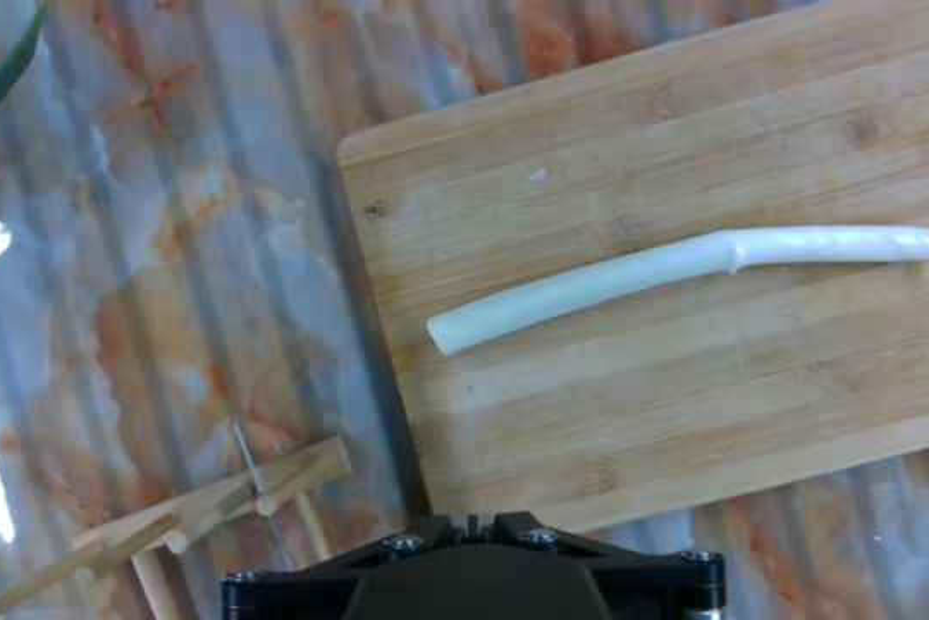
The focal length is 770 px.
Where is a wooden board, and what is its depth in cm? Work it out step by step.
Location: (721, 386)
Edge pixels: (648, 51), (758, 487)
Apparent span = sqrt((758 - 648)^2 + (487 - 51)^2) = 450 px
Physical span: about 23.6 cm
Distance from the camera = focal length * physical span / apparent span = 770 * 23.6 / 450 = 40.4 cm
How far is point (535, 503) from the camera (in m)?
0.42
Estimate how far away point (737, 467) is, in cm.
41.2
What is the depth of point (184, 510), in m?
0.43
